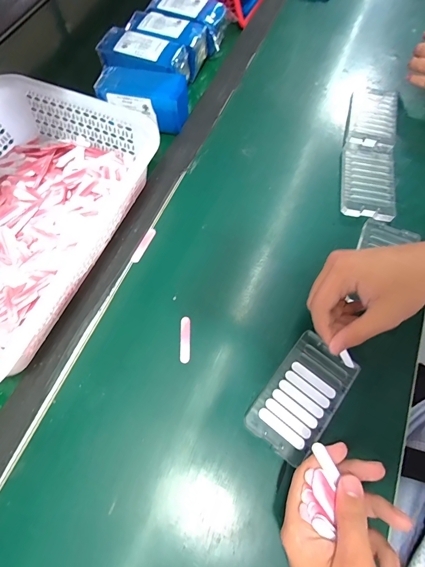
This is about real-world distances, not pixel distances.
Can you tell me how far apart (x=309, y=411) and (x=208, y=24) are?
1.924ft

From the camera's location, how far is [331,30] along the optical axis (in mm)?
609

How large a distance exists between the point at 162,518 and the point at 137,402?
0.106 m

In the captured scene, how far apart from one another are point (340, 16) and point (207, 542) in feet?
2.864

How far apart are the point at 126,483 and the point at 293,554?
15.9cm

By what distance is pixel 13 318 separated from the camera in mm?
347

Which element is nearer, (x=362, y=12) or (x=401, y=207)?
(x=401, y=207)

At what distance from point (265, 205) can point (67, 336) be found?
0.995ft

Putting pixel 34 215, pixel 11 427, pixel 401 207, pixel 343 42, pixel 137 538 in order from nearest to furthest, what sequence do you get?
pixel 137 538 → pixel 11 427 → pixel 34 215 → pixel 401 207 → pixel 343 42

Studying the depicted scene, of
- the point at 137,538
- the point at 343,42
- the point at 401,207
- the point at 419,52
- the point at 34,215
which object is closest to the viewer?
the point at 137,538

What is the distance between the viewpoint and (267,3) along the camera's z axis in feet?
2.115

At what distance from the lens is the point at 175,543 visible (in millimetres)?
289

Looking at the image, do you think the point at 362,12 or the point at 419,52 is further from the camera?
the point at 362,12

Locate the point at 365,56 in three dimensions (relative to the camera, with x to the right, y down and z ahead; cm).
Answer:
(27.7, -41.0, 57.0)

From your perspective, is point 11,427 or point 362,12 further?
point 362,12

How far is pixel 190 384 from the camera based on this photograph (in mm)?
339

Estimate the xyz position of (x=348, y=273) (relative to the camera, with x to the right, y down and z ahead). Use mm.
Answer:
(123, -9, 285)

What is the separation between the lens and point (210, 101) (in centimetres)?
50.2

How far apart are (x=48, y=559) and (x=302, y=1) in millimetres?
966

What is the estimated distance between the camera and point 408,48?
0.585 meters

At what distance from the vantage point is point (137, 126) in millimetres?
395

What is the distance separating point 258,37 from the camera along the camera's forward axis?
0.578 metres

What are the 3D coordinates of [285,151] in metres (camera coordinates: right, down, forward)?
(0.110, -0.199, 0.477)
